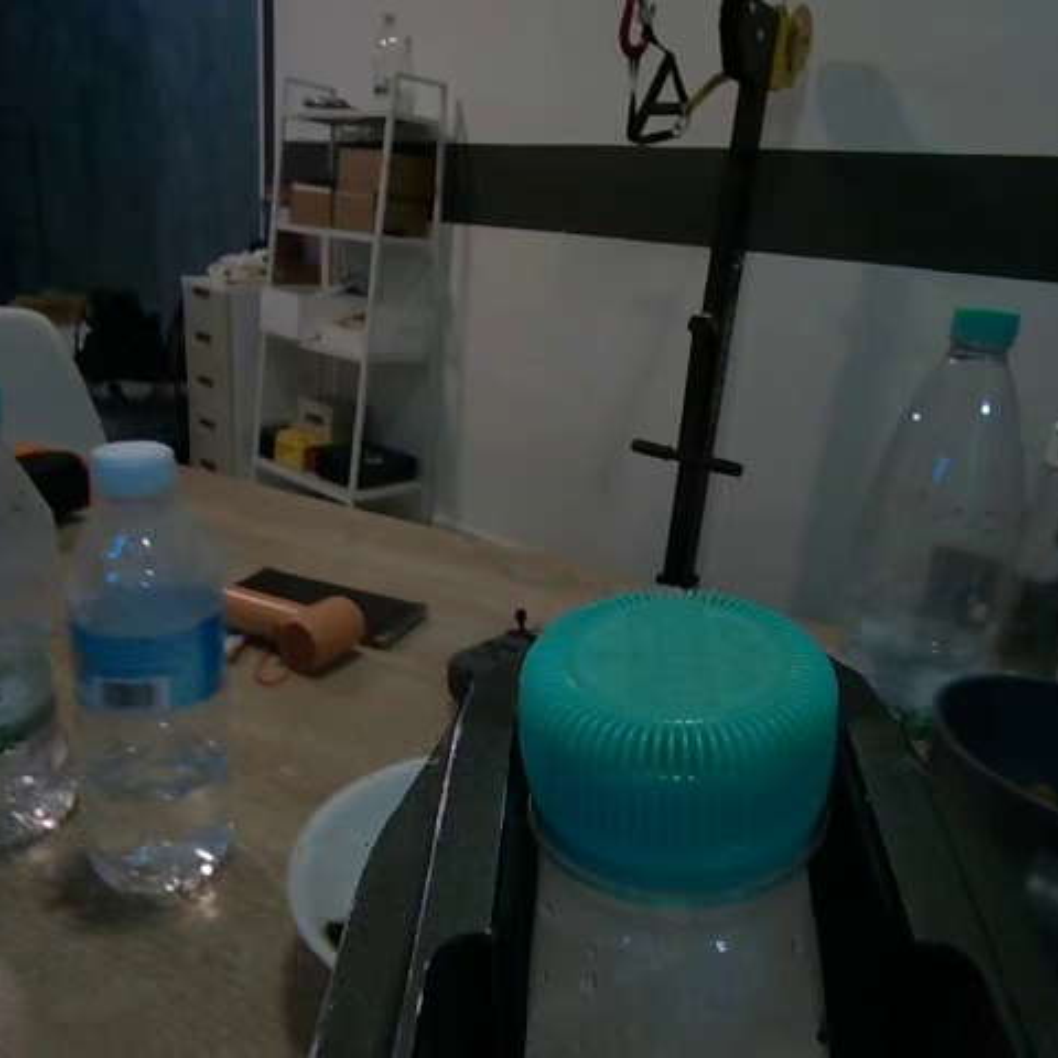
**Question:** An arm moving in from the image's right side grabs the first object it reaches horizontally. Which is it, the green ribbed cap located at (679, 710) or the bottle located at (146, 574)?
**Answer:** the green ribbed cap

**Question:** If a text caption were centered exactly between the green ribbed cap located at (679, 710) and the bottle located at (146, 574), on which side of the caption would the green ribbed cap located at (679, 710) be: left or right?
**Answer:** right

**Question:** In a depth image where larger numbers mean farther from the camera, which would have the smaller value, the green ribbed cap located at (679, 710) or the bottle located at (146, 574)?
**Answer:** the green ribbed cap

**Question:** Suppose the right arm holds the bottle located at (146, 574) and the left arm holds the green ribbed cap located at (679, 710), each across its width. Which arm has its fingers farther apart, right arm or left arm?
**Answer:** right arm

